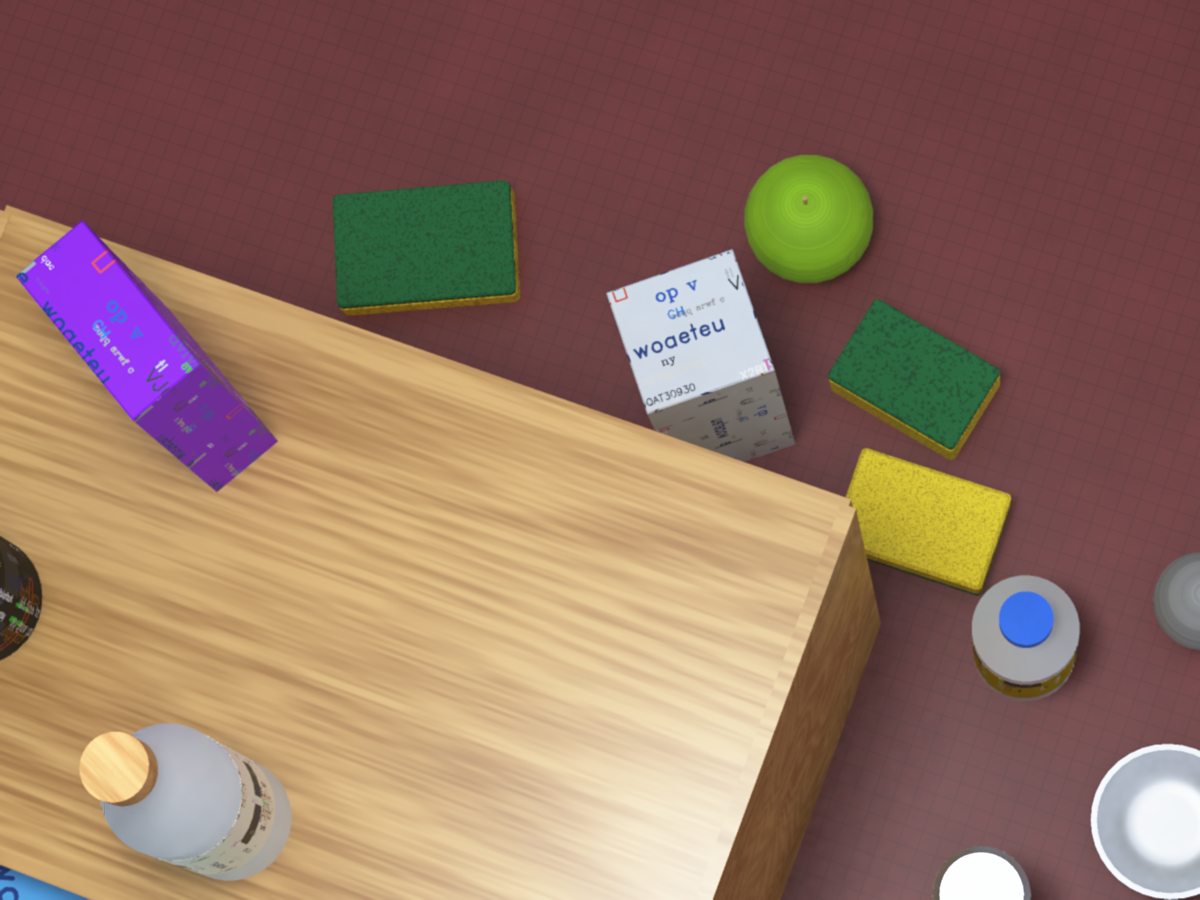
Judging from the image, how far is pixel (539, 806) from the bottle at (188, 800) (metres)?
0.22
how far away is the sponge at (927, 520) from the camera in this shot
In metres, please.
2.04
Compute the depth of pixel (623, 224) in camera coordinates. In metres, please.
2.12
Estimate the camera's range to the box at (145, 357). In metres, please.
1.57
